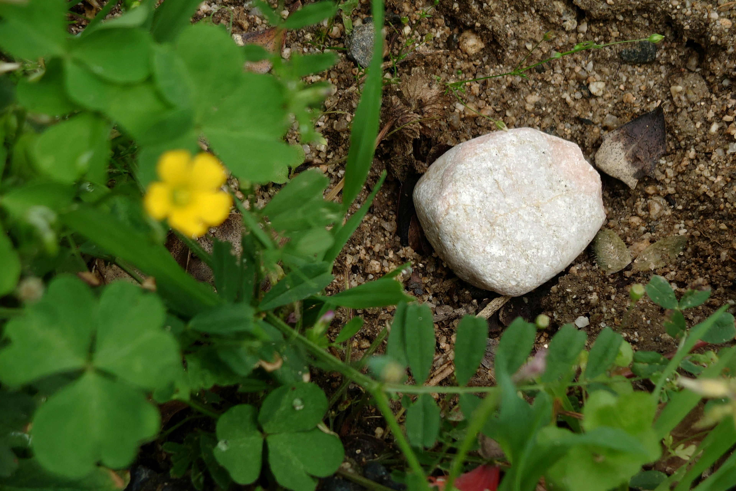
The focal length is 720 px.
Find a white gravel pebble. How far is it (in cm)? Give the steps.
Position in the image: (509, 208)
Edge pixels: (419, 221), (600, 196)
Apparent size = √((600 - 419)² + (221 - 196)²) = 183 px
True size ≈ 3.6 cm
Depth = focal length × true size / apparent size = 720 × 3.6 / 183 = 14.2 cm
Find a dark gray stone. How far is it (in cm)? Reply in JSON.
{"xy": [361, 44], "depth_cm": 15.2}
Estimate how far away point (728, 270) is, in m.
0.15
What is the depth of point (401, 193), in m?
0.15
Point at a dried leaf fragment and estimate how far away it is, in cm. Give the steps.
Position in the image: (634, 148)
Edge pixels: (609, 174), (664, 113)
Apparent size = √((664 - 609)² + (174 - 113)²) = 82 px
True size ≈ 1.7 cm
Depth = focal length × true size / apparent size = 720 × 1.7 / 82 = 14.9 cm
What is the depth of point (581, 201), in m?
0.14
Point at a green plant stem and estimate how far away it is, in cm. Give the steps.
Position in the image: (550, 59)
Edge pixels: (447, 85), (648, 38)
Apparent size = √((648 - 447)² + (85 - 38)²) = 206 px
True size ≈ 4.2 cm
Depth = focal length × true size / apparent size = 720 × 4.2 / 206 = 14.7 cm
